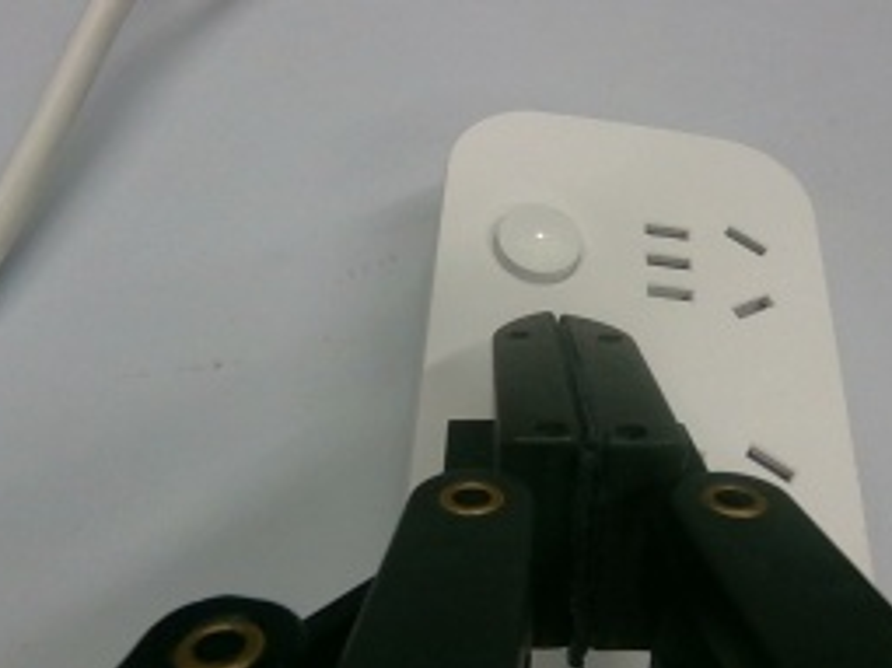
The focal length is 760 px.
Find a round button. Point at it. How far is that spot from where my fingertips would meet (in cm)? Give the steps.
Where the fingertips would meet: at (568, 433), depth ≈ 11.2 cm
Round button: at (540, 239), depth ≈ 12.7 cm
Forward = object depth - fingertip depth = 12.7 - 11.2 = 1.5 cm
Right of the fingertips ≈ -0.3 cm
Down from the fingertips ≈ -3.2 cm
Distance = √(forward² + right² + down²) = √(1.5² + (-0.3)² + (-3.2)²) = 3.5 cm
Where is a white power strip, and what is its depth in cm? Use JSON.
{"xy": [627, 225], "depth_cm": 13.3}
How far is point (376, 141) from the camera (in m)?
0.177
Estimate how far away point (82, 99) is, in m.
0.157
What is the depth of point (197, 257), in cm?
15.7
